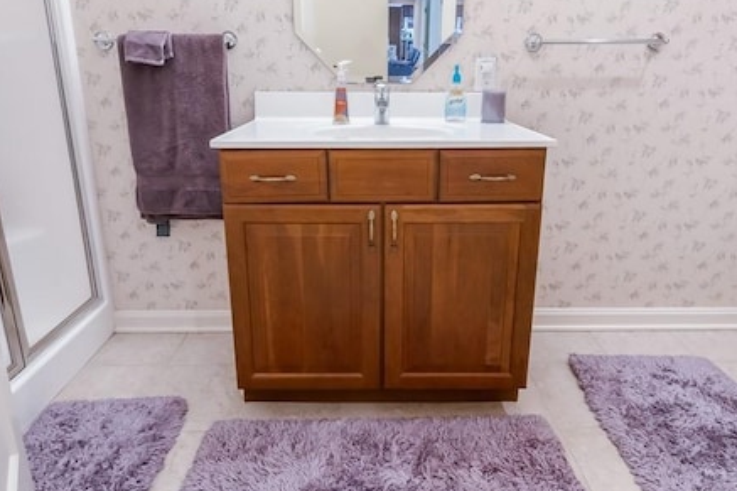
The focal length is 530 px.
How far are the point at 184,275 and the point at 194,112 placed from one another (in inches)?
26.2

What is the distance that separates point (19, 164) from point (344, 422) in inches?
52.9

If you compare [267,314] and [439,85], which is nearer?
[267,314]

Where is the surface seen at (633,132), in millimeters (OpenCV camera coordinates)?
(952, -409, 1877)

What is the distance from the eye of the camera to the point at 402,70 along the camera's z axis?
1.79 metres

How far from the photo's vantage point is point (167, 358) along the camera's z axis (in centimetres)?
198

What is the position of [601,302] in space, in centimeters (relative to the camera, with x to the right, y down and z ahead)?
(92, 22, 212)

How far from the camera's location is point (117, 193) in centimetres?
197

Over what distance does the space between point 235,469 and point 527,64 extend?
5.09 ft

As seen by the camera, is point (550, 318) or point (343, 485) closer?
point (343, 485)

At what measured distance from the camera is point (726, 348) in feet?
6.62

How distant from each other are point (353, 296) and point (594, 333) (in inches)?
44.7

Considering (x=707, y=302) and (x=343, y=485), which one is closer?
(x=343, y=485)

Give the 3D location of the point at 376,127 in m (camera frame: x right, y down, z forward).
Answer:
(0.03, -0.39, 1.71)

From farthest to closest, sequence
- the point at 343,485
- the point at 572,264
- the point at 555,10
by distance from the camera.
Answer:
the point at 572,264
the point at 555,10
the point at 343,485

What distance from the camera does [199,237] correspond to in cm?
204

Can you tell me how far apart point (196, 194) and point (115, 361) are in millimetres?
673

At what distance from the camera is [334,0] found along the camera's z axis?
1.72 metres

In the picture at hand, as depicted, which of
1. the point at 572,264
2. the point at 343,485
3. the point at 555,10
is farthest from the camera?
the point at 572,264

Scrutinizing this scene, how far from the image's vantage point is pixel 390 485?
1400 mm

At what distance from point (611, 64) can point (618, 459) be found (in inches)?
49.5

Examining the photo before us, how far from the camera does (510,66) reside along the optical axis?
1.80m

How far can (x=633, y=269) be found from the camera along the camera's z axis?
2.07m
